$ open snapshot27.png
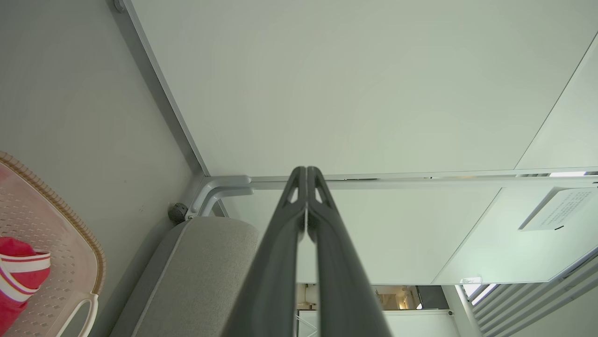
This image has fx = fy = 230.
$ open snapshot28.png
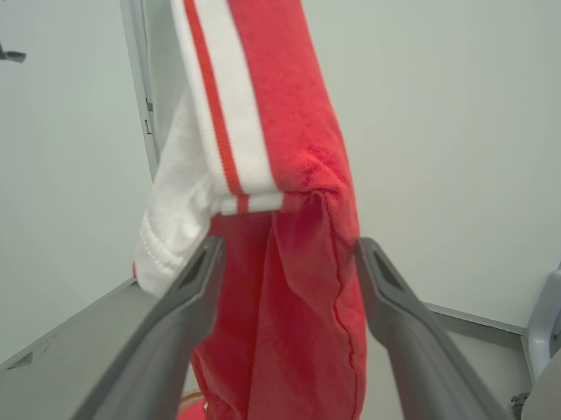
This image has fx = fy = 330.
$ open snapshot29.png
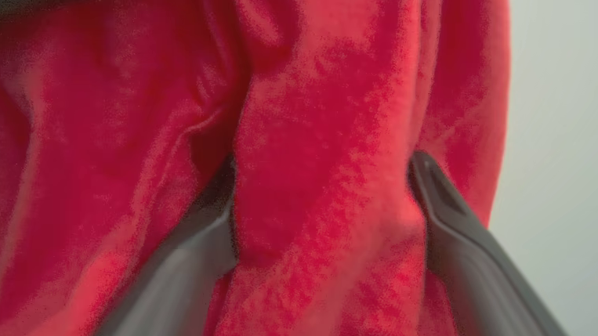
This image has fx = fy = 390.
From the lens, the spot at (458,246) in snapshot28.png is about 65.5 cm away.
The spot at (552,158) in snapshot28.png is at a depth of 53.9 cm.
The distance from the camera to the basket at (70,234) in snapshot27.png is 31.9 cm.
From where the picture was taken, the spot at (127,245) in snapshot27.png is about 56.5 cm away.
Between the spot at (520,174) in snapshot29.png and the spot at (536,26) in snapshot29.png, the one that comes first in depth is the spot at (536,26) in snapshot29.png.
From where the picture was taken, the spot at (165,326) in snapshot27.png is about 44.8 cm away.
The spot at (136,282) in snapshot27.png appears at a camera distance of 58.7 cm.
